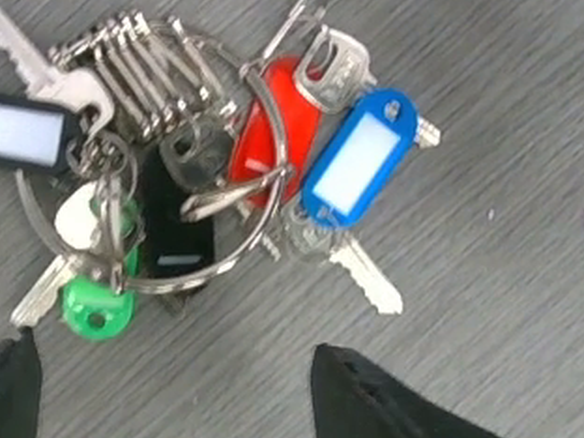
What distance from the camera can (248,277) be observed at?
0.239 m

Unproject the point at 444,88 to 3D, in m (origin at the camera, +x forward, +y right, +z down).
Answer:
(0.250, 0.049, -0.042)

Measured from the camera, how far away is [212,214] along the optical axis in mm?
234

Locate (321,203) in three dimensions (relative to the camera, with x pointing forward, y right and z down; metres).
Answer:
(0.239, 0.009, -0.005)

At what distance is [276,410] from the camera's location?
0.242 meters

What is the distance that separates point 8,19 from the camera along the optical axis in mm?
218

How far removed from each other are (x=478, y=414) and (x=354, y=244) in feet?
0.242

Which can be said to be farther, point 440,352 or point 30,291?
point 440,352

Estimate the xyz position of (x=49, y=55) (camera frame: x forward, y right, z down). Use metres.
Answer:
(0.220, -0.074, -0.050)

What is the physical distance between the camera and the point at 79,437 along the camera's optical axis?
22.9 centimetres

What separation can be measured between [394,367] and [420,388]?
1.2cm

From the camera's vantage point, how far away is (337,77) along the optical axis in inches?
9.48

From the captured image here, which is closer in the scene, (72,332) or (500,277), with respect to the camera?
(72,332)

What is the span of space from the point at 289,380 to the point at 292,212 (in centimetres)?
5.6

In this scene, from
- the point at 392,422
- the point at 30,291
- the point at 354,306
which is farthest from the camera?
the point at 354,306

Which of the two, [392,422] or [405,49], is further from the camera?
[405,49]

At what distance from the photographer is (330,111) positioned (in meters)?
0.239

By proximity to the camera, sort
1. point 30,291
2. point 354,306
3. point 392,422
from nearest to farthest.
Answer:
1. point 392,422
2. point 30,291
3. point 354,306

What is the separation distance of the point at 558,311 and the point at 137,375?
0.472 ft

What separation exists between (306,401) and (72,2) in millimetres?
148

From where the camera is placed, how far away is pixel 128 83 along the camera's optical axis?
0.743 ft

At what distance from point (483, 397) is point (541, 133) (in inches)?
3.56

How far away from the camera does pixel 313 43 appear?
23.8cm
